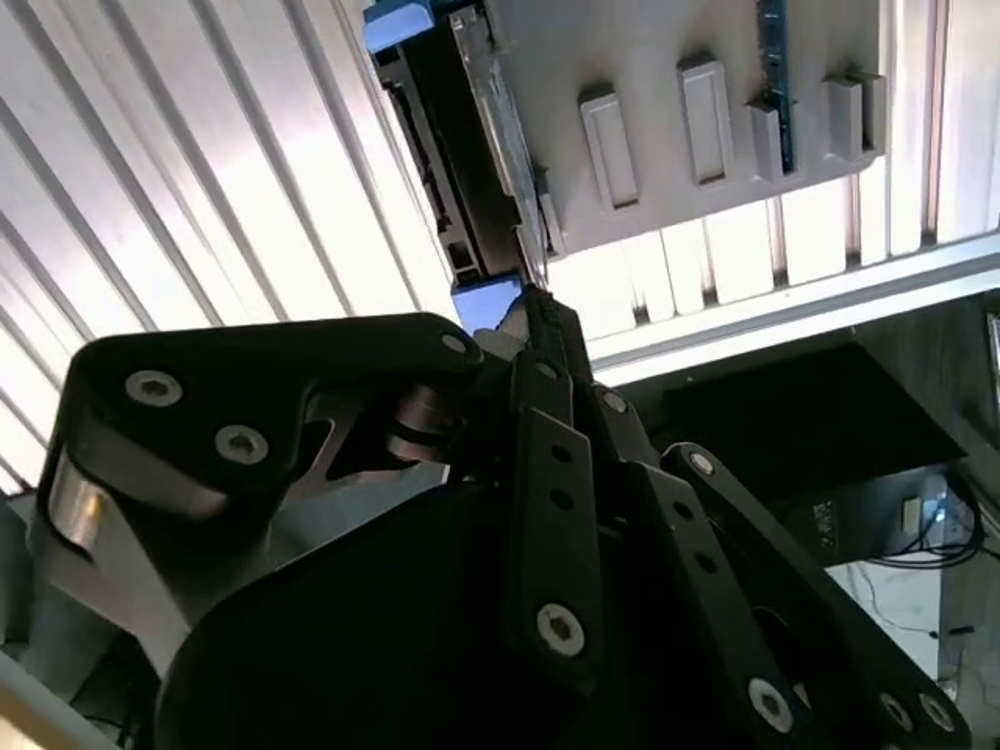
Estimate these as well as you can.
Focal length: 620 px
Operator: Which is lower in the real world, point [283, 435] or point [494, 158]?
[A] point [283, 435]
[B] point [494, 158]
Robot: [B] point [494, 158]
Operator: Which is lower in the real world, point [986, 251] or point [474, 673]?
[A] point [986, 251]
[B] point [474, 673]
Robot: [A] point [986, 251]
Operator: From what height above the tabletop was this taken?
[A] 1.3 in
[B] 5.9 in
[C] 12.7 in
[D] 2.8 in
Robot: [C] 12.7 in
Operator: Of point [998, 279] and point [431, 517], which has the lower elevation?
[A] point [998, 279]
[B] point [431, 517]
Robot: [A] point [998, 279]
